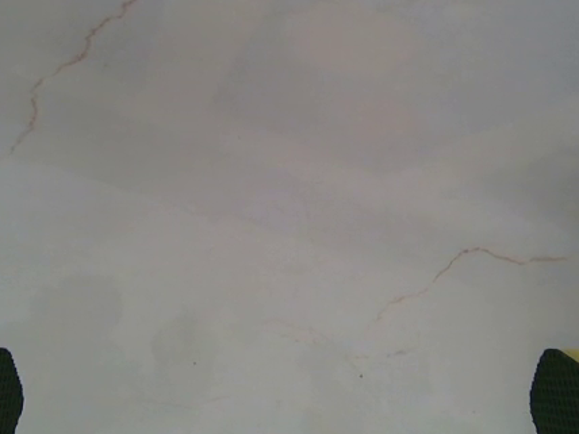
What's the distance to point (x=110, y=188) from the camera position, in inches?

8.8 inches

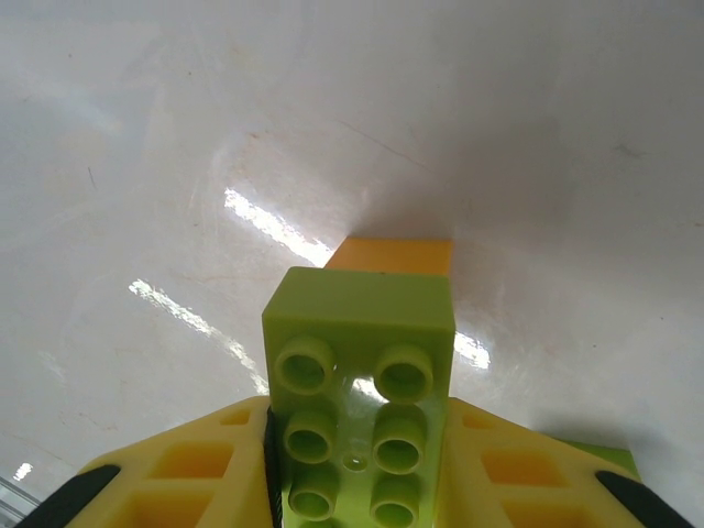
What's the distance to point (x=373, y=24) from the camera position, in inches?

4.0 inches

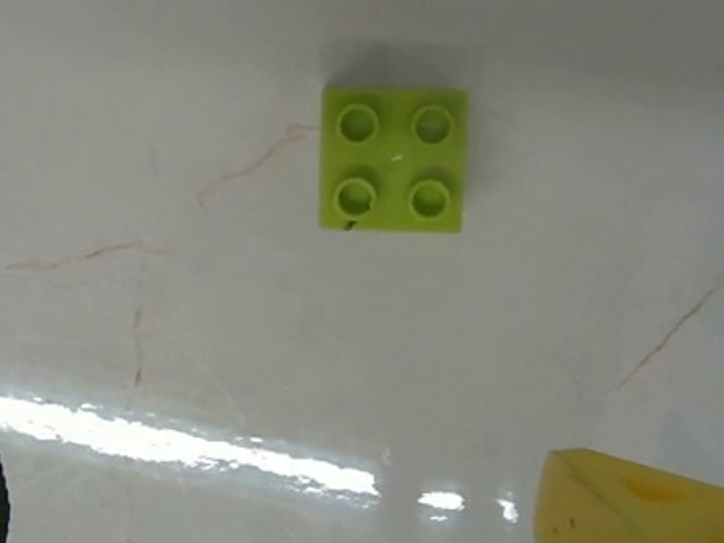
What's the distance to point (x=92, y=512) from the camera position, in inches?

8.3 inches

